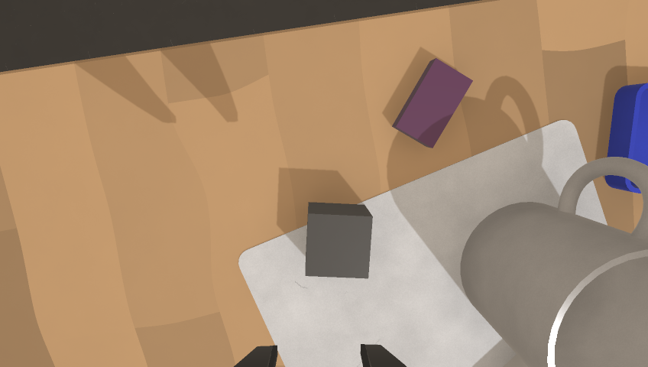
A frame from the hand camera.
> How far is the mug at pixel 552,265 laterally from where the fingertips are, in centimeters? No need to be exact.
Right: 11 cm
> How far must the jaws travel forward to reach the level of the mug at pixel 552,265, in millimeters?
Roughly 47 mm
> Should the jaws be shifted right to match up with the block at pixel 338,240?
Yes
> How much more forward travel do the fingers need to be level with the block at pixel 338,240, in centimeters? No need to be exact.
Roughly 10 cm
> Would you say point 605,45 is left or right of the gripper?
Right
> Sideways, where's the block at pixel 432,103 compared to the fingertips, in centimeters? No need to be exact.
Right: 7 cm
